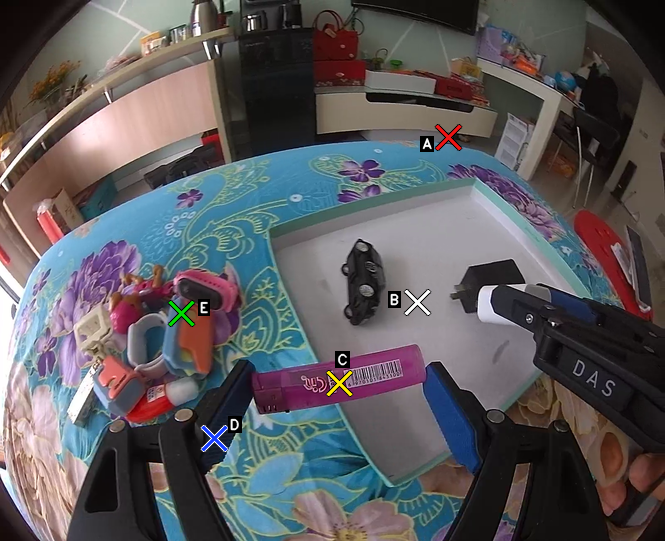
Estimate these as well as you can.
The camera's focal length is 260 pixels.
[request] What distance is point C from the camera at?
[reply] Around 10.6 cm
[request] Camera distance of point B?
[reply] Around 21.7 cm
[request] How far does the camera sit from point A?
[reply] Around 138.1 cm
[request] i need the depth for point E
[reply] Around 18.1 cm
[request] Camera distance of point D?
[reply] Around 6.7 cm
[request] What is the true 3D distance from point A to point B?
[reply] Around 172.2 cm
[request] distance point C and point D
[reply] Around 5.8 cm
